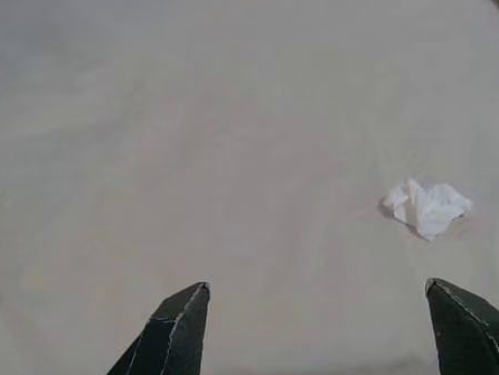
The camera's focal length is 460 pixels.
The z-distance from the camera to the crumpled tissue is 377 mm.
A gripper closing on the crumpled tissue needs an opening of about 57 mm.
